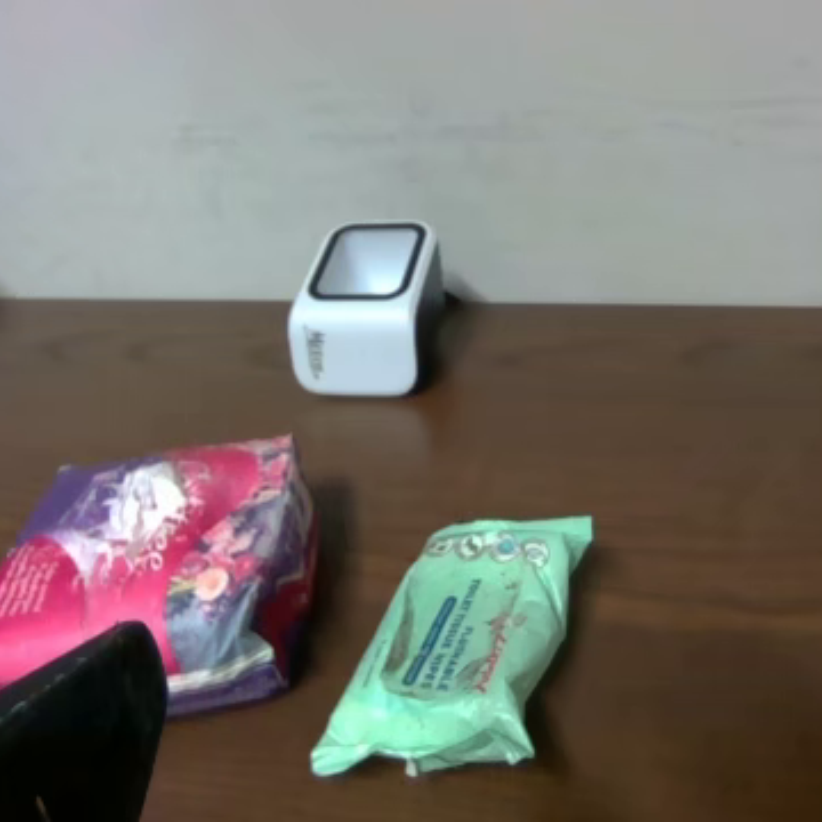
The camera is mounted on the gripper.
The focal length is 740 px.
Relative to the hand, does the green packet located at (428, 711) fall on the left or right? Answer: Left.
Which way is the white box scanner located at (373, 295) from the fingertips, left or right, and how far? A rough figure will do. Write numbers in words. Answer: Left: ten centimetres.
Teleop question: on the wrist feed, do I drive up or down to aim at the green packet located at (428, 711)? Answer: Down.
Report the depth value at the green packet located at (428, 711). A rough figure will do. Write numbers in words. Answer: Twenty-five centimetres.
